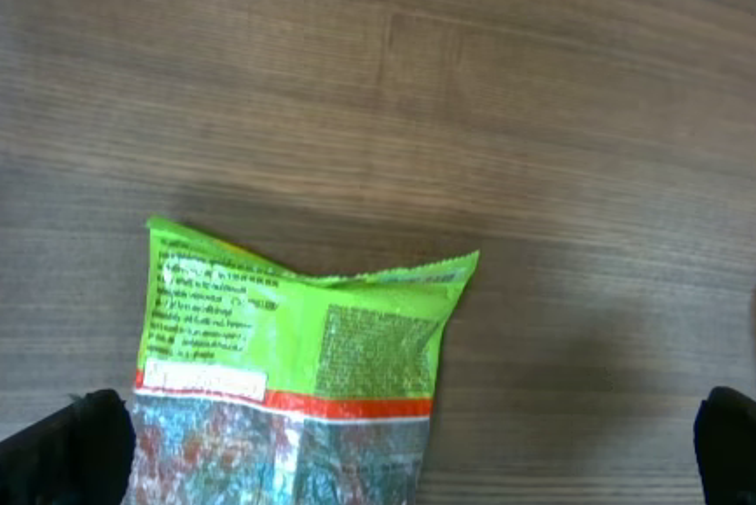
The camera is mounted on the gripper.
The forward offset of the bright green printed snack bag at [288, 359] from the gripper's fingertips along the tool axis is 11.5 cm.
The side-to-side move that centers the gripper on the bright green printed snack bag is 5.3 cm to the left.
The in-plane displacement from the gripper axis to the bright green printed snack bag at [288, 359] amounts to 5.3 cm to the left and 8.3 cm down.
